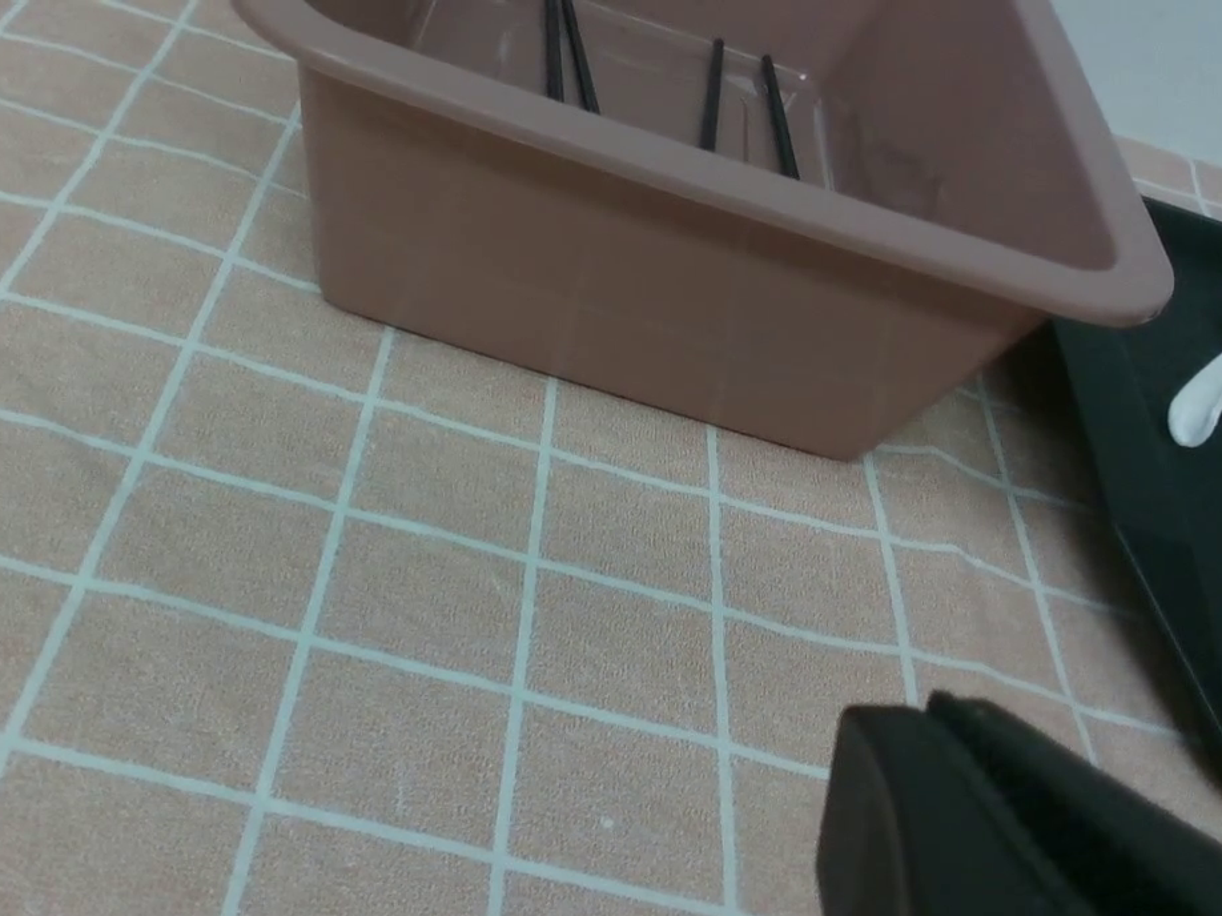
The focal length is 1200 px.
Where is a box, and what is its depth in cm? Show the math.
Pixel: (664, 265)
Opposite edges: (314, 229), (1154, 229)
Size in pixels = 1154 - 314 = 840 px
Actual size ≈ 20.3 cm
Distance = focal length * actual size / size in pixels = 1200 * 20.3 / 840 = 29.0 cm
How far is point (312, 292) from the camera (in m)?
0.33
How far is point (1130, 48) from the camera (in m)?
0.52
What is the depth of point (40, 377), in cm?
28.2
